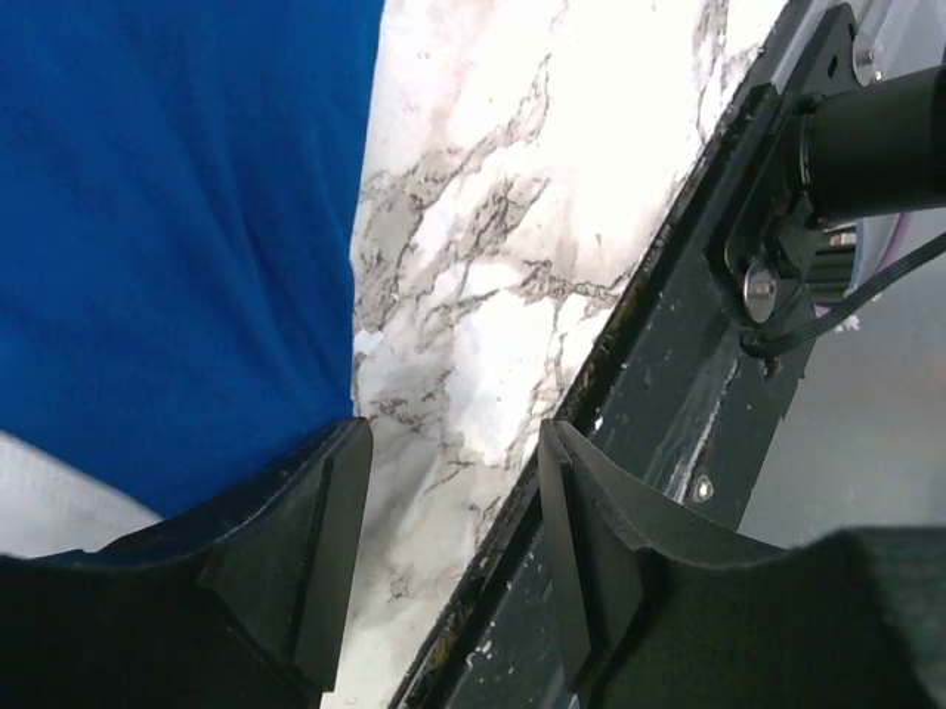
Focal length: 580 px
remaining TCP advance to the blue cloth @ (182, 136)?
Answer:
Ignoring sideways offset, the blue cloth @ (182, 136) is ahead of the fingertips along the gripper's pointing direction by 1.3 in.
I'm aiming for the blue cloth @ (182, 136): left or right from here?
Answer:
To center on the blue cloth @ (182, 136), the arm must translate left.
